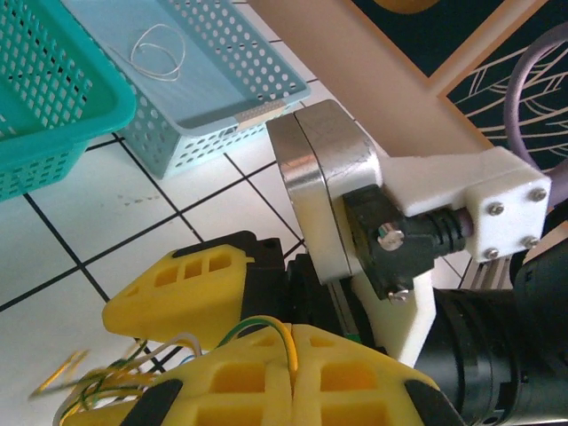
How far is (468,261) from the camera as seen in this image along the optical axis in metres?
0.558

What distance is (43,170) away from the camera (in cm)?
25.8

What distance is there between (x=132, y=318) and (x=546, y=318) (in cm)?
15.5

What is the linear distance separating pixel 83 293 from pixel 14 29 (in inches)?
8.67

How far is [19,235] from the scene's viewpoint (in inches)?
10.53

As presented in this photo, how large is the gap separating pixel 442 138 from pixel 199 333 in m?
0.584

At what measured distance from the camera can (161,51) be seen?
17.76 inches

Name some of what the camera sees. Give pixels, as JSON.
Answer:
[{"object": "cables", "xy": [100, 380]}]

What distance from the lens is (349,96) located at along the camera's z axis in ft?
2.221

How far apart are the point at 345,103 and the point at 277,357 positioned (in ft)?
2.215

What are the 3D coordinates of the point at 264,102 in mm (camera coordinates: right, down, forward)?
(-25, -152, 473)

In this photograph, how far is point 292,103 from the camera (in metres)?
0.395

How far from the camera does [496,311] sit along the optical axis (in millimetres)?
142

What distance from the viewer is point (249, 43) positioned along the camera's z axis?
0.449m

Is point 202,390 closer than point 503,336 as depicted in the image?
Yes

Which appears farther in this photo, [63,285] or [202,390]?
[63,285]

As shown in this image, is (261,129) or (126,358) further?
(261,129)

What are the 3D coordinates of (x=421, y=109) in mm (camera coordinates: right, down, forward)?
(243, -184, 611)
